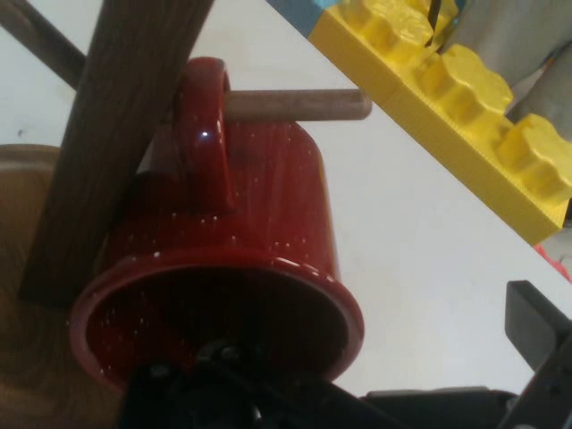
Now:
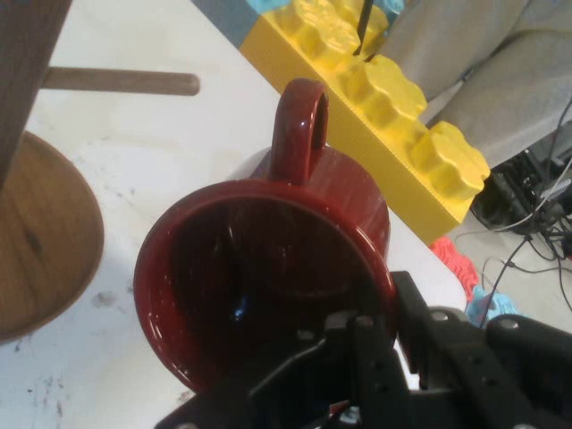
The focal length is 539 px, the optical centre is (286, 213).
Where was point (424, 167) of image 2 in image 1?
[516, 167]
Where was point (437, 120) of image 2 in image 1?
[521, 112]
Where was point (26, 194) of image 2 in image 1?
hidden
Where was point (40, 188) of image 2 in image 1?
hidden
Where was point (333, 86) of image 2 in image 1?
[408, 82]
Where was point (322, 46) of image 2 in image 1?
[393, 38]
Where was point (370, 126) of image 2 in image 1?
[451, 124]
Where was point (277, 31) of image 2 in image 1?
[343, 26]
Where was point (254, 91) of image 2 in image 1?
hidden
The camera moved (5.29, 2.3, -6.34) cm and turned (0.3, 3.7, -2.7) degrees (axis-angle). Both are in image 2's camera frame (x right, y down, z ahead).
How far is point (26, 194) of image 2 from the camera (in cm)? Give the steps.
In image 1: hidden, so can't triangulate
Estimated depth ≈ 32.8 cm
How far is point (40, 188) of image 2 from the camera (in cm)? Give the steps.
In image 1: hidden, so can't triangulate
Estimated depth ≈ 33.6 cm
